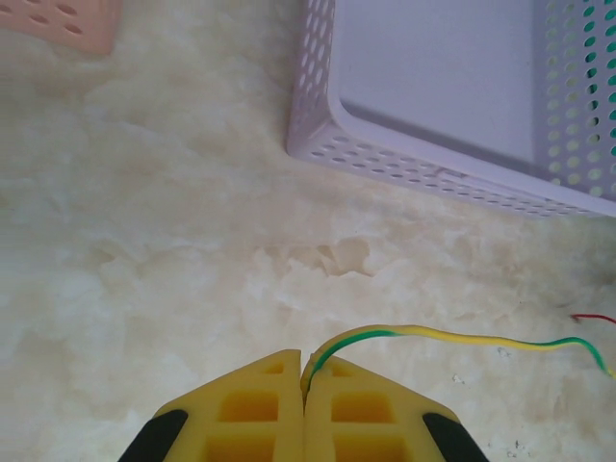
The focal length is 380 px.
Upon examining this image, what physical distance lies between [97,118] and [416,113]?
0.735ft

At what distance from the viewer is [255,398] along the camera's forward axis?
7.2 centimetres

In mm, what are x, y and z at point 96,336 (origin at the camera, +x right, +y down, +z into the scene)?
(-107, 53, 195)

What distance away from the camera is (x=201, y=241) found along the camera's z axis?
0.730 feet

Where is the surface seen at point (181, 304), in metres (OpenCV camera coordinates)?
(-0.068, 0.040, 0.213)

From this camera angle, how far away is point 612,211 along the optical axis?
0.803 ft

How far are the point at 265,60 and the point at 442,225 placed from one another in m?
0.179

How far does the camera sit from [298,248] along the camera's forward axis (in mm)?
246

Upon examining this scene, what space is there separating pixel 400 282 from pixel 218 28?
0.212 metres

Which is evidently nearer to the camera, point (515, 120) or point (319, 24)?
point (319, 24)

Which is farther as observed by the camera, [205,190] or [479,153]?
[479,153]

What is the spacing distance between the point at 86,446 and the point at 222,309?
0.094 meters

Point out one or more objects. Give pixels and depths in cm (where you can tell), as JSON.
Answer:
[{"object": "lilac basket", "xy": [385, 166], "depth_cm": 23.6}, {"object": "yellow-green wire", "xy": [462, 338]}]

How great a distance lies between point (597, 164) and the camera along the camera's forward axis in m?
0.292

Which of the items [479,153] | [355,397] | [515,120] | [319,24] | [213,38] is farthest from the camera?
[515,120]

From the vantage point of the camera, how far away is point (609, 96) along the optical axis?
293 mm

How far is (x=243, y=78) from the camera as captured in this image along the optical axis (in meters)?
0.246

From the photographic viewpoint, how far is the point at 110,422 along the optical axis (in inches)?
7.57
